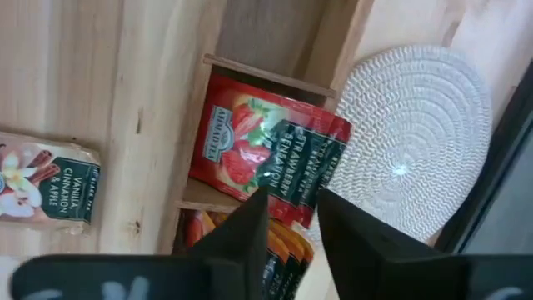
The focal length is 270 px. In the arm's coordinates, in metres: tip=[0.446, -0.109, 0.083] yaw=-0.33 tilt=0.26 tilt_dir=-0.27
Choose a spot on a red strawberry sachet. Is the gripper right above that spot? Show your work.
Red strawberry sachet: pixel (271, 144)
Where the gripper would land: (266, 159)
Gap right in the image ≈ 0.003 m
Gap up in the image ≈ 0.009 m
Image right, in the arm's axes = (cos(yaw), sin(yaw)) = (cos(-0.33), sin(-0.33)) = (0.946, -0.324)
Image up, in the arm's axes = (-sin(yaw), cos(yaw)) = (0.324, 0.946)
Move = gap right × image right + gap up × image up = 0.003 × (0.946, -0.324) + 0.009 × (0.324, 0.946) = (0.006, 0.008) m
Goal = tip + move = (0.446, -0.109) + (0.006, 0.008) = (0.452, -0.101) m
Distance to move = √(0.006² + 0.008²) = 0.010 m
Lined up (within 0.02 m)? 0.010 < 0.02, so yes
